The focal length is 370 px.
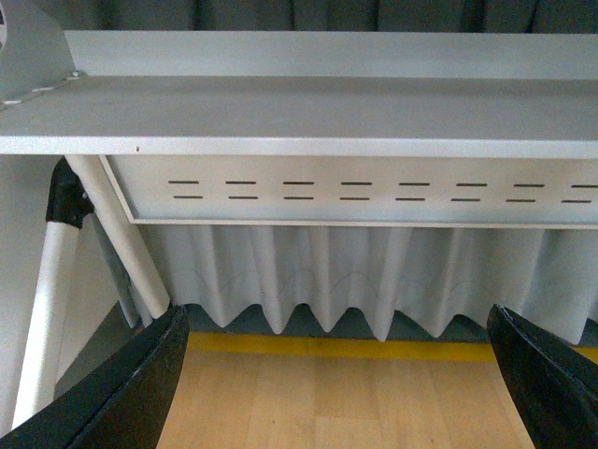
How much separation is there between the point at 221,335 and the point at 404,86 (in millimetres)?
645

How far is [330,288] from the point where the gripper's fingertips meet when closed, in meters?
0.636

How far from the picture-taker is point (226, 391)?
725mm

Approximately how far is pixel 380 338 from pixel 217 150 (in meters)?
0.563

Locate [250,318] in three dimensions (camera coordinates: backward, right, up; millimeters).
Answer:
(-836, -107, -198)

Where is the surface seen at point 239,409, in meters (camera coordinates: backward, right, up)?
(-0.692, -0.110, -0.334)

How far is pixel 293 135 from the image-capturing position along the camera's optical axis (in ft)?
1.226

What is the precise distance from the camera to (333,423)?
2.192ft

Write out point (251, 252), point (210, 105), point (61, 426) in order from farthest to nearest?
point (251, 252), point (210, 105), point (61, 426)

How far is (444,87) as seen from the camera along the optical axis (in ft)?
1.597

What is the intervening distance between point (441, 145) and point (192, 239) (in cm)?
48.5

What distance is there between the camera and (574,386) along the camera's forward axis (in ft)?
0.231

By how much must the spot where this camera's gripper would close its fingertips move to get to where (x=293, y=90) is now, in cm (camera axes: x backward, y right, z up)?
(-38.1, -1.5, 20.2)

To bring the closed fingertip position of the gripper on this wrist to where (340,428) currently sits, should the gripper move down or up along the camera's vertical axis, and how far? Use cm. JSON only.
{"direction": "down", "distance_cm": 33.2}

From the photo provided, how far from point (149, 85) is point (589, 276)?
766mm

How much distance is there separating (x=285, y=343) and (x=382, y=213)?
1.331 ft

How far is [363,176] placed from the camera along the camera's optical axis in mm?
537

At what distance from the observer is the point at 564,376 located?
72 millimetres

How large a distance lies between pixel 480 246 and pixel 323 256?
299 mm

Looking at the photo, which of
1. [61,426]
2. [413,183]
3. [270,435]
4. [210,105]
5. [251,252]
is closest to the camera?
[61,426]

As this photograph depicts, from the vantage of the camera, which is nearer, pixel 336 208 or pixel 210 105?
pixel 210 105

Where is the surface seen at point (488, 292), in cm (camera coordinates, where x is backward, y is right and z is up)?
(-71.9, 36.8, -12.1)

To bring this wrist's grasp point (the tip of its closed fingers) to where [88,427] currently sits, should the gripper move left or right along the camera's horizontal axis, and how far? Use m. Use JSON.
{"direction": "left", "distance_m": 0.044}

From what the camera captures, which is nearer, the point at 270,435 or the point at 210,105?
the point at 210,105

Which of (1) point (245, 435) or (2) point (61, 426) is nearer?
(2) point (61, 426)

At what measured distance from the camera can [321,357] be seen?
31.44 inches

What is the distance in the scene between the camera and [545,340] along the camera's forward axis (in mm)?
81
